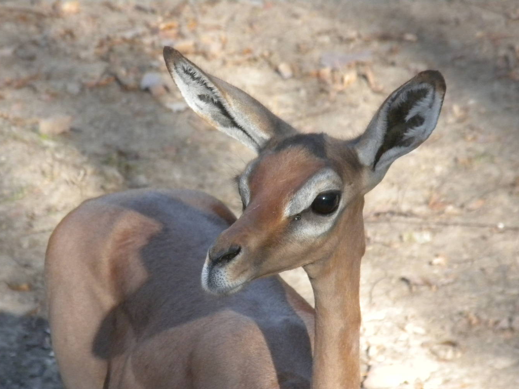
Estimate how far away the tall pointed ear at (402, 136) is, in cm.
540.0
